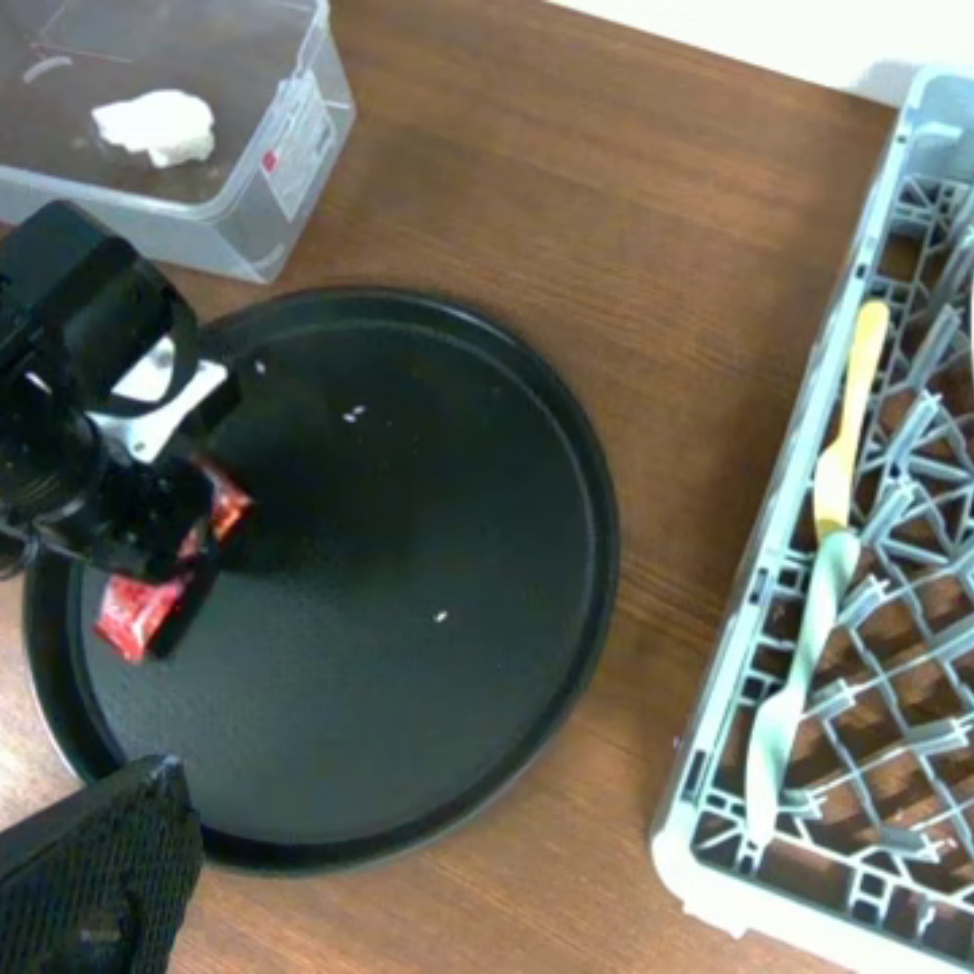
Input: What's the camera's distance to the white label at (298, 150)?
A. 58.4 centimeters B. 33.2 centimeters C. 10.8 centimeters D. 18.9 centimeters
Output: A. 58.4 centimeters
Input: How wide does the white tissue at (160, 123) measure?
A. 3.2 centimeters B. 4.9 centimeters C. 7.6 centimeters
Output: B. 4.9 centimeters
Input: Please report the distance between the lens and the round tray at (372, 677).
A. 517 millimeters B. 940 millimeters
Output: A. 517 millimeters
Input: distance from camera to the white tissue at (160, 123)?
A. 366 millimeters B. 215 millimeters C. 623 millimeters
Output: C. 623 millimeters
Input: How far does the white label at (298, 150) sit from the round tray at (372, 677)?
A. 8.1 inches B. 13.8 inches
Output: B. 13.8 inches
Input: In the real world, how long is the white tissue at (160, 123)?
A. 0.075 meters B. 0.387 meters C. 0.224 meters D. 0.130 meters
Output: A. 0.075 meters
